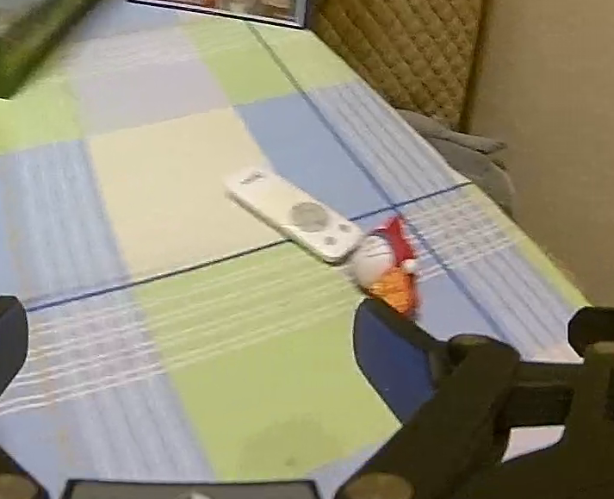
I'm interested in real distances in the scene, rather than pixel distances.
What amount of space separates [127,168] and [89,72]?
15.8 cm

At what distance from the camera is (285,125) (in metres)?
0.586

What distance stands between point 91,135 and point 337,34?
1.479ft

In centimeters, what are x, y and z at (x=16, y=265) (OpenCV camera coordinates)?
(-20.7, 1.6, 43.0)

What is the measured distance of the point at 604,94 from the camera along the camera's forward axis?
90.9 cm

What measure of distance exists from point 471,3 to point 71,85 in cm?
66.6

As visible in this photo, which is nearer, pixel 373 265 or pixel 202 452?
pixel 202 452

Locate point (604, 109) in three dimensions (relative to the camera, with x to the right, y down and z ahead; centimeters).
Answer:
(47.8, -20.0, 92.1)

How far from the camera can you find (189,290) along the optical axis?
1.448 feet

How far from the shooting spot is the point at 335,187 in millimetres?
538

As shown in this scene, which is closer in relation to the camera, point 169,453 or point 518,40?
point 169,453

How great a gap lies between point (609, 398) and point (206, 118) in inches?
20.95

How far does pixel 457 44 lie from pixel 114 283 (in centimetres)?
76.5

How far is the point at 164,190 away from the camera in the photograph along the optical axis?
1.663 ft

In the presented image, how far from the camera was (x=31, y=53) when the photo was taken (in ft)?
1.901

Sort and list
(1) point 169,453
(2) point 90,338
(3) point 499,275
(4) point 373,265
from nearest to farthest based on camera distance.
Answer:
(1) point 169,453
(2) point 90,338
(4) point 373,265
(3) point 499,275

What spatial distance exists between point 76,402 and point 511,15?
94.8cm

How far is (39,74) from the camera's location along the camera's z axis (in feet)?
1.950

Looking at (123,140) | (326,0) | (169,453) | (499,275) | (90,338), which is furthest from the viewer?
(326,0)

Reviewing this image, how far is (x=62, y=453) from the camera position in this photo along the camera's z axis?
0.342 metres

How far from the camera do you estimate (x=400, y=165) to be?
56.7 cm

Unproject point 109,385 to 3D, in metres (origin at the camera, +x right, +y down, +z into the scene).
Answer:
(-0.119, 0.087, 0.380)
